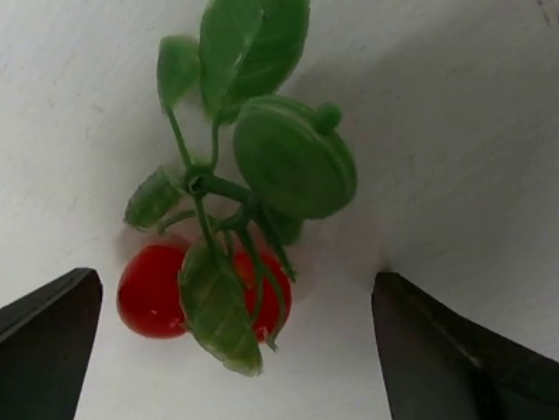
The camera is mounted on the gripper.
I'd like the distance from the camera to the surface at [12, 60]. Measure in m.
Close to 0.125 meters.
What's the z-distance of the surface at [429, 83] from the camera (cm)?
About 11.2 centimeters.
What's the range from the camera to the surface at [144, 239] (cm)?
I'd estimate 15.4 centimeters.
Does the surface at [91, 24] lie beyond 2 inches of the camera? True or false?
true
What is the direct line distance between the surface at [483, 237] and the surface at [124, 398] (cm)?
Estimated: 14.9 centimeters.
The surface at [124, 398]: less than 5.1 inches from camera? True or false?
false
